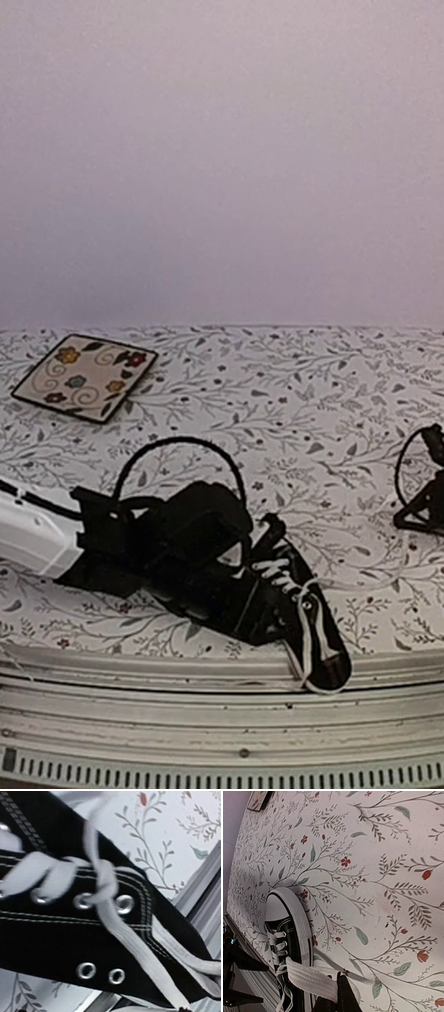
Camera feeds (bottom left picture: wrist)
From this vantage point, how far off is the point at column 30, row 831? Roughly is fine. About 95 millimetres.
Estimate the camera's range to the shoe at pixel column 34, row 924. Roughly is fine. About 89 millimetres.
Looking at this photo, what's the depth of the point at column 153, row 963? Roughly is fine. About 117 millimetres.
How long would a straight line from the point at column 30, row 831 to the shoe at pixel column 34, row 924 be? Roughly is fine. About 39 millimetres.
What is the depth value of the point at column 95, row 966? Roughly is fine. About 107 millimetres.
